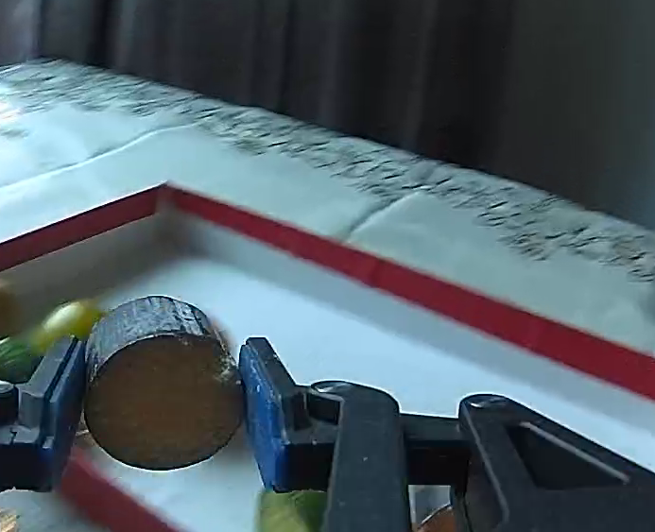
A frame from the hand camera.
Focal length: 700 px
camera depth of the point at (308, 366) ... 31.8 centimetres
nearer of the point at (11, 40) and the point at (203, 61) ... the point at (11, 40)
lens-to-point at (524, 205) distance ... 55.3 centimetres
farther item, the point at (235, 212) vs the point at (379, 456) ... the point at (235, 212)
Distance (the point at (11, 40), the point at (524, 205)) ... 63.7 centimetres
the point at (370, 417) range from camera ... 9.2 centimetres
